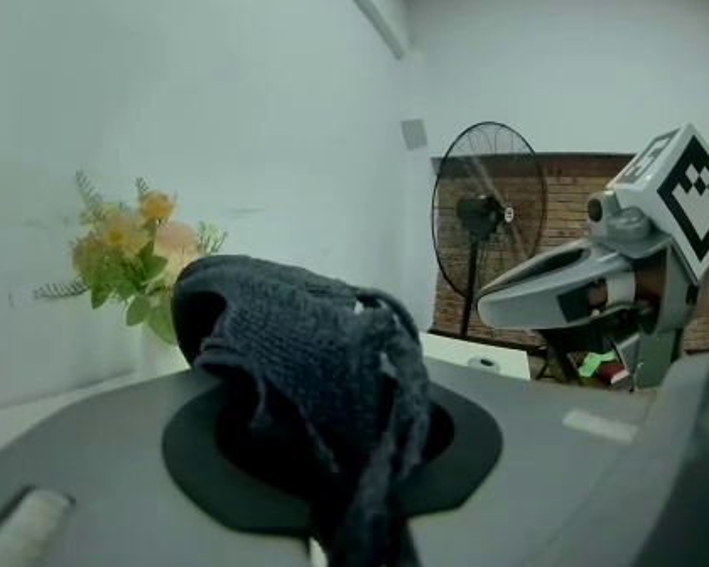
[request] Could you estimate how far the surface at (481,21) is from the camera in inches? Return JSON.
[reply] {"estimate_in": 42.9}
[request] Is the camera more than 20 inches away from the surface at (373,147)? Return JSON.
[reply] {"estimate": true}
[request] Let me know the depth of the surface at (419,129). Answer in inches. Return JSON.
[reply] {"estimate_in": 57.2}
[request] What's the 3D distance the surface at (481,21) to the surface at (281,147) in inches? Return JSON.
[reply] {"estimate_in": 72.3}
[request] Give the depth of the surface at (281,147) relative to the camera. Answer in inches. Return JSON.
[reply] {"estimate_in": 23.7}
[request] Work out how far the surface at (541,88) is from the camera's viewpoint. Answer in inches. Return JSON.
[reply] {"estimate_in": 44.7}
